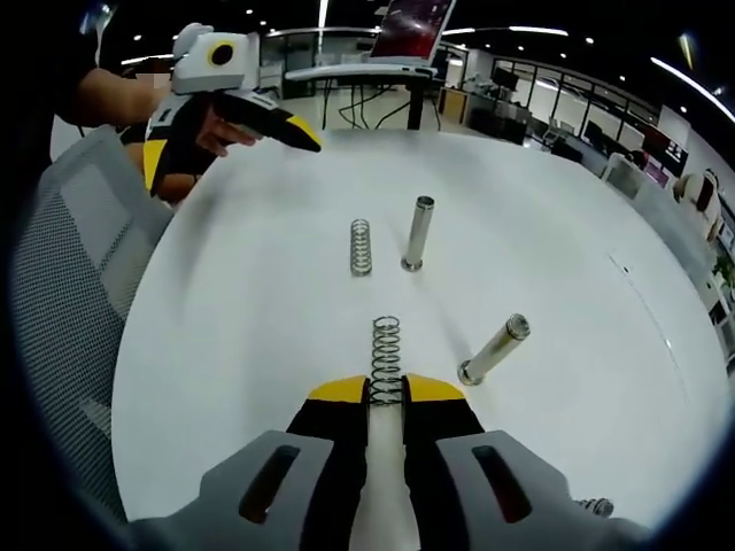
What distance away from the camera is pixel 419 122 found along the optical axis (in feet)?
1.84

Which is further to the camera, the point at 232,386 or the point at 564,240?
the point at 564,240

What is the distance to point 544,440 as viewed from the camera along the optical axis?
0.09 metres

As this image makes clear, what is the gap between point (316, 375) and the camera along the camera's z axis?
123 mm

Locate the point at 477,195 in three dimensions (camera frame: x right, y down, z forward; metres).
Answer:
(0.128, -0.096, 0.284)

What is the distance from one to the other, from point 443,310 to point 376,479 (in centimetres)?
11.4

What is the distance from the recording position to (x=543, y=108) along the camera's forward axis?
3.55m

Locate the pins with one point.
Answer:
[416, 233]

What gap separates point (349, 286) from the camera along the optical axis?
16.9 centimetres

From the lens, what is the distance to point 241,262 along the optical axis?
0.18 metres

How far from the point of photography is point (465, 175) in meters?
0.33

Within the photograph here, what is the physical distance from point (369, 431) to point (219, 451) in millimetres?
84

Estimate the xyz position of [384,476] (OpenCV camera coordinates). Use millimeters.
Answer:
(3, 100, 87)

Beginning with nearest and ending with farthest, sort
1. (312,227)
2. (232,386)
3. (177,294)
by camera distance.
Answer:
(232,386) < (177,294) < (312,227)

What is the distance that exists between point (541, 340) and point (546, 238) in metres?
0.15

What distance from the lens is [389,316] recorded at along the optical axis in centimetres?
15.4

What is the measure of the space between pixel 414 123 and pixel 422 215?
553 millimetres

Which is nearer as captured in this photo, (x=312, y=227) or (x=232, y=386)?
(x=232, y=386)
